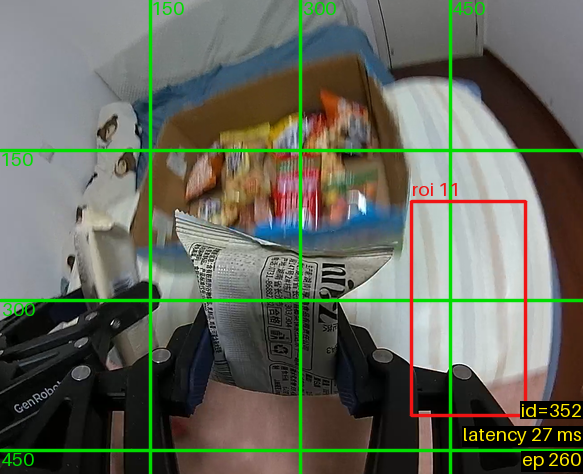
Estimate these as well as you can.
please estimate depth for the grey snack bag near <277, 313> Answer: 87 mm.
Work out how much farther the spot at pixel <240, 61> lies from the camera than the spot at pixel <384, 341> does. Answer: 1040 mm.
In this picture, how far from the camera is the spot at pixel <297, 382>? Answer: 95 mm.
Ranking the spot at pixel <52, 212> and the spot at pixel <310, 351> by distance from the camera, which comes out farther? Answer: The spot at pixel <52, 212>.
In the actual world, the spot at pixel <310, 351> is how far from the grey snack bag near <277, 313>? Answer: 18 mm.
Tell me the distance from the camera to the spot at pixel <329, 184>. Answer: 335 mm.
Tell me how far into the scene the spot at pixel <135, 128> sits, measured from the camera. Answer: 1245 mm.
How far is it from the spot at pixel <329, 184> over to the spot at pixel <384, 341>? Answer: 195 mm.
